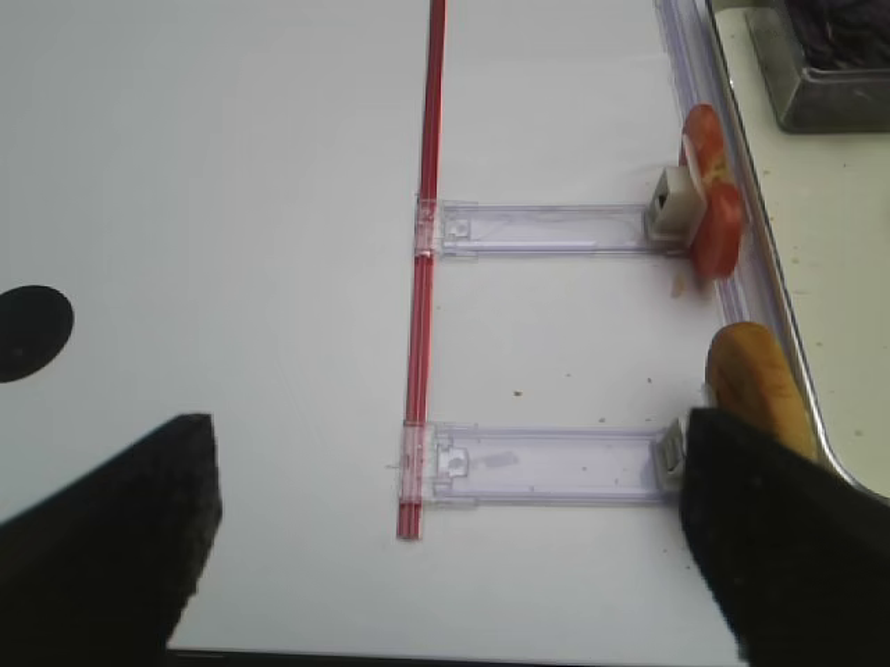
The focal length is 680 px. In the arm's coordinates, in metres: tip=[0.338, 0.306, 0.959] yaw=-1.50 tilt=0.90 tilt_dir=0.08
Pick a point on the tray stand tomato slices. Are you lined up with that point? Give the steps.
Tray stand tomato slices: at (712, 209)
Going straight down, the gripper lands at: (451, 600)
Gap right in the image ≈ 0.127 m
Gap up in the image ≈ 0.165 m
Image right, in the arm's axes = (cos(yaw), sin(yaw)) = (cos(-1.50), sin(-1.50)) = (0.071, -0.997)
Image up, in the arm's axes = (-sin(yaw), cos(yaw)) = (0.997, 0.071)
Move = gap right * image right + gap up * image up = 0.127 * (0.071, -0.997) + 0.165 * (0.997, 0.071) = (0.174, -0.115) m
Target = tip + move = (0.338, 0.306) + (0.174, -0.115) = (0.512, 0.191) m
Length of the move = sqrt(0.174^2 + (-0.115)^2) = 0.209 m
Lined up (within 0.02 m)? 0.209 >= 0.02, so no
